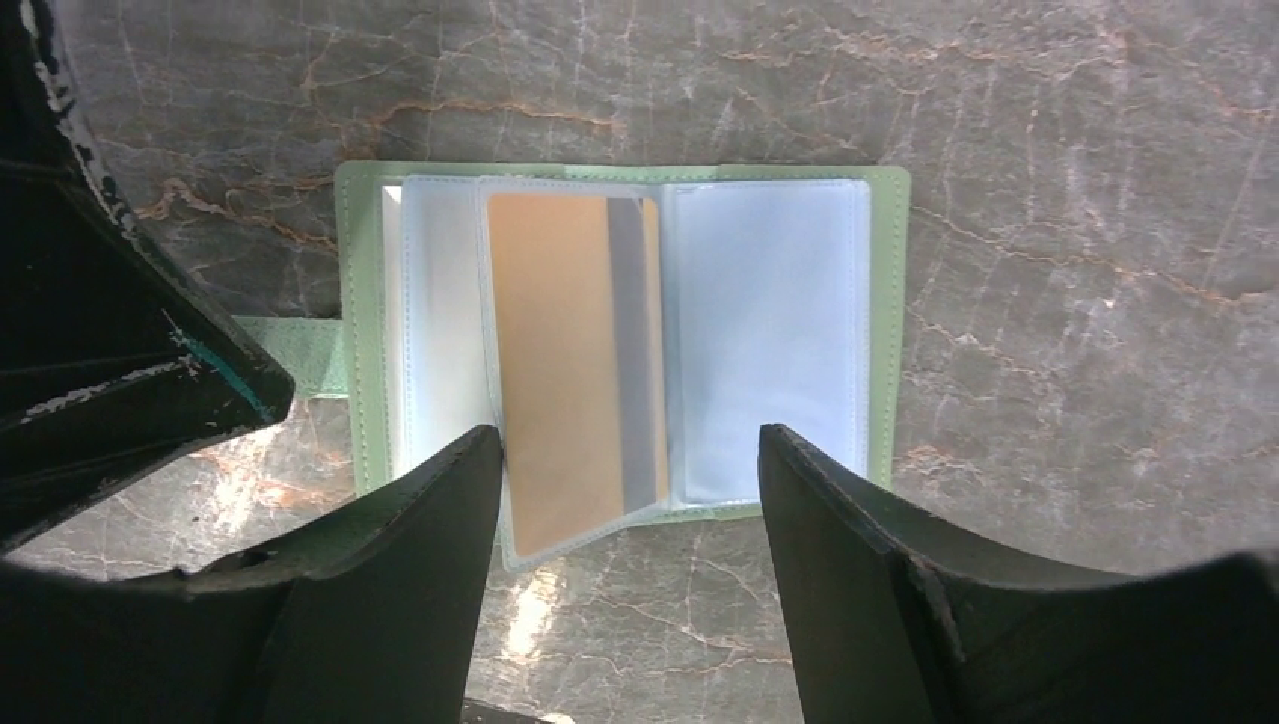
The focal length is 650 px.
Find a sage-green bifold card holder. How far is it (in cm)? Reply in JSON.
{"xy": [628, 312], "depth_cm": 17.6}
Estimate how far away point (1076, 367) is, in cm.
21.9
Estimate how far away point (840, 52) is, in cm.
19.0
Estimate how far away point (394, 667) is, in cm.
8.3
